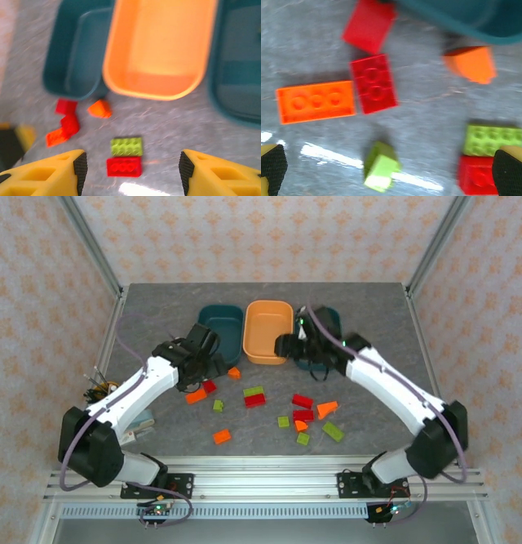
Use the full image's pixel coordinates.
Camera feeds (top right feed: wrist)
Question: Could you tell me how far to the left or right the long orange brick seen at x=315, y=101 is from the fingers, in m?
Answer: left by 0.065 metres

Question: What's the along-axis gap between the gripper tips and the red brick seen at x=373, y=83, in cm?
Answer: 9.8 centimetres

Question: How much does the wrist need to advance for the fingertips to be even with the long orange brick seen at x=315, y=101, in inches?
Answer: 3.7 inches

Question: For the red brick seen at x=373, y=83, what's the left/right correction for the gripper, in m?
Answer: left by 0.014 metres

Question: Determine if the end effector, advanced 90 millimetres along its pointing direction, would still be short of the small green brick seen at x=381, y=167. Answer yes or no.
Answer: no

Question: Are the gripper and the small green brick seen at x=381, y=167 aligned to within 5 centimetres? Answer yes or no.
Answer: no

